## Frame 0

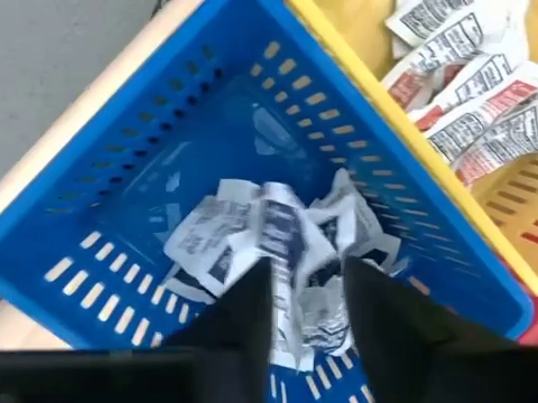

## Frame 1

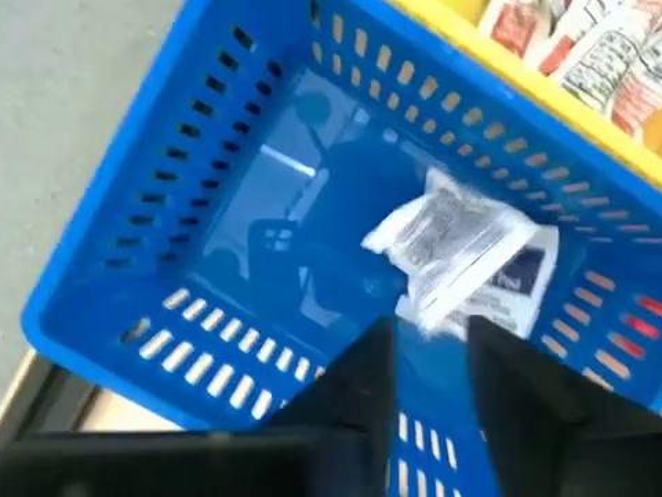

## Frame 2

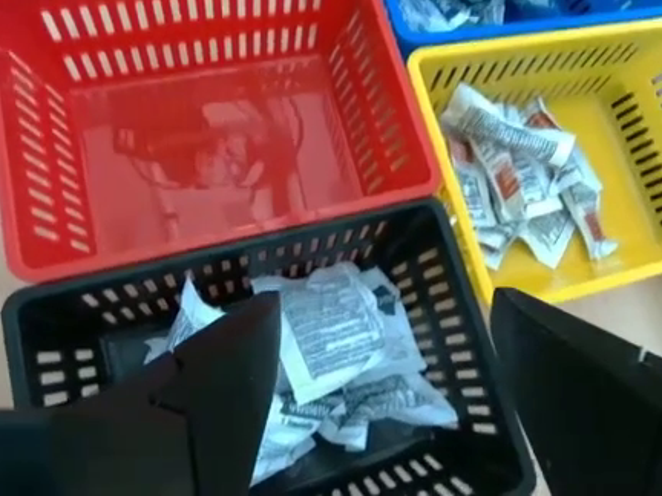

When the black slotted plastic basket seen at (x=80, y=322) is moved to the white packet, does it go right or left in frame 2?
Right.

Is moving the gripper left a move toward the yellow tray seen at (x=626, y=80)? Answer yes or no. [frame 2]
No.

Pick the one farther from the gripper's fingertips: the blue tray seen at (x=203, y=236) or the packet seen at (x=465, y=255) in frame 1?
The blue tray.

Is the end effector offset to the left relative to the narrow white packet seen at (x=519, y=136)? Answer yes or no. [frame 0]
Yes.

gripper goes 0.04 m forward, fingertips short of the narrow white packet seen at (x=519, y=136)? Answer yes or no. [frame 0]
Yes.

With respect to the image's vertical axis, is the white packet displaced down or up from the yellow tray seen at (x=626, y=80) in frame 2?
Down.

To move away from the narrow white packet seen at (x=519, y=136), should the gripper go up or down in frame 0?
Down.

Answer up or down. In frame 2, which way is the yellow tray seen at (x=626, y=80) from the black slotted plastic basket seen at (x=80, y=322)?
Up.

